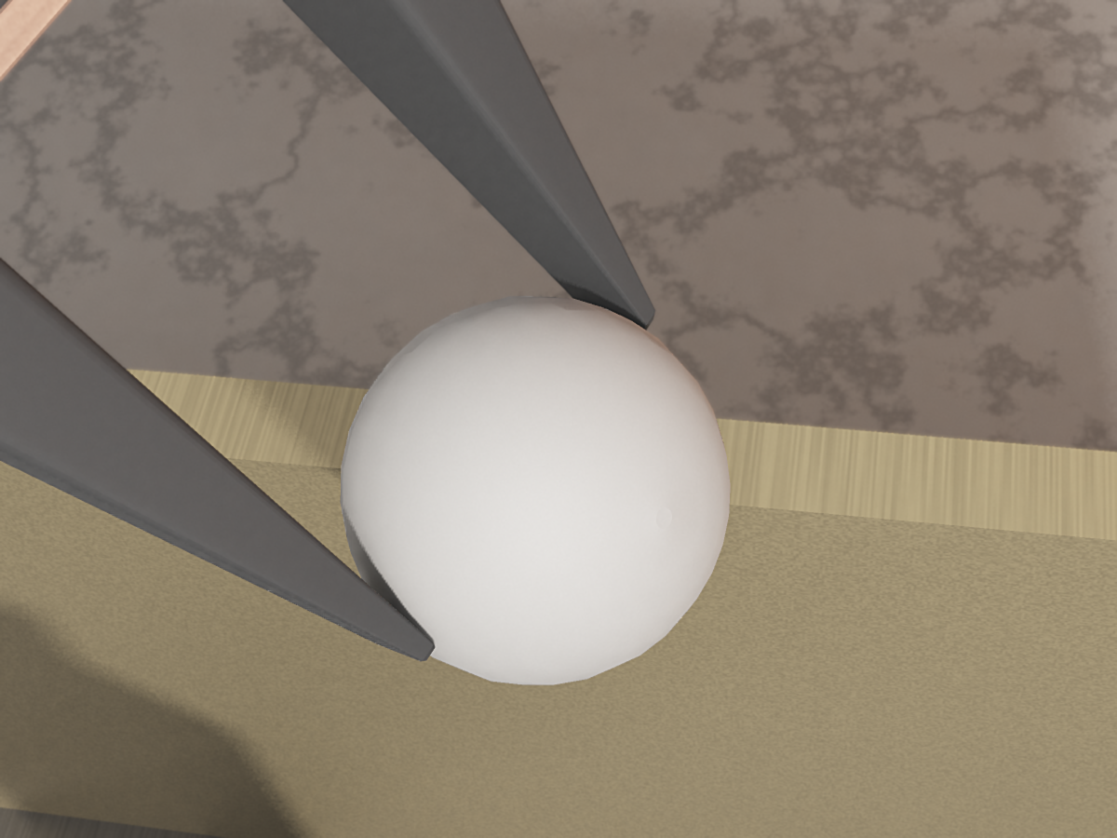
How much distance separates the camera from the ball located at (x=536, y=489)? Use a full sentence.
The depth of the ball located at (x=536, y=489) is 25.0 cm.

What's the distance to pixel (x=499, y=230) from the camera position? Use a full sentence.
Seen from the camera, pixel (x=499, y=230) lies at a depth of 164.5 cm.

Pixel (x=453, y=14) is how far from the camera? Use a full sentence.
Looking through the camera, pixel (x=453, y=14) is about 24.7 cm away.

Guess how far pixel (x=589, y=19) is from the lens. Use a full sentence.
The range from the camera to pixel (x=589, y=19) is 179.9 cm.

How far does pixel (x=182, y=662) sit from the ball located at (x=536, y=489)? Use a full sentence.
The distance of the ball located at (x=536, y=489) from pixel (x=182, y=662) is about 22.3 cm.

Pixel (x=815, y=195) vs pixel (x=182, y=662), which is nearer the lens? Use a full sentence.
In this photo, of pixel (x=815, y=195) and pixel (x=182, y=662), the one closer to the camera is pixel (x=182, y=662).

